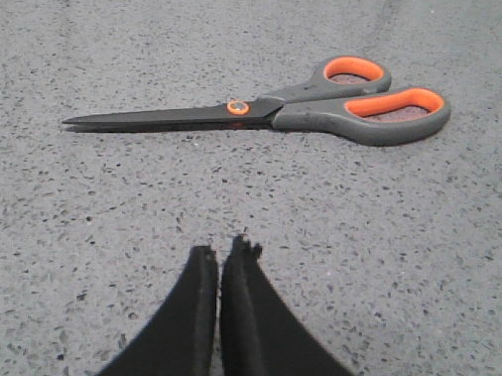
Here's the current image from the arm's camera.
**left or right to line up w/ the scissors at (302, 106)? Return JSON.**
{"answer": "right"}

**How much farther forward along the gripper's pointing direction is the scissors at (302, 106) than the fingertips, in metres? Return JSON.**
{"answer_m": 0.139}

